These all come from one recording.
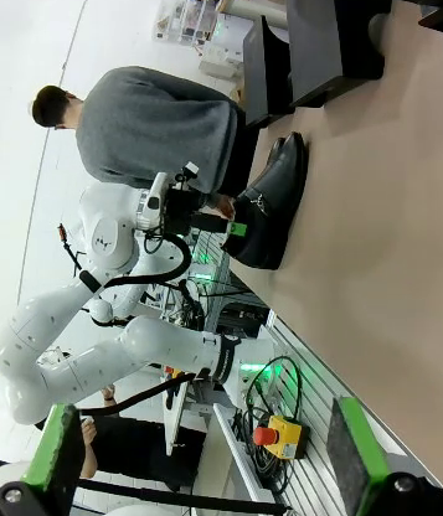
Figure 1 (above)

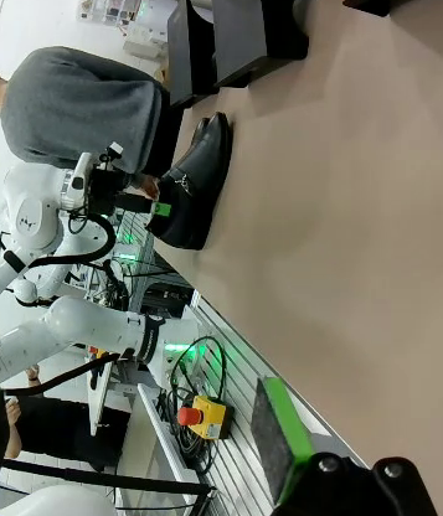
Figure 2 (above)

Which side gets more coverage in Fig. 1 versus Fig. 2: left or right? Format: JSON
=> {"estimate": "left"}
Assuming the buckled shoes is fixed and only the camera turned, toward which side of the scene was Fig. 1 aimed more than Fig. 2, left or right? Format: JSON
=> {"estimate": "left"}
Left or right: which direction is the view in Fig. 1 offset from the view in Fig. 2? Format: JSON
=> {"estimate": "left"}
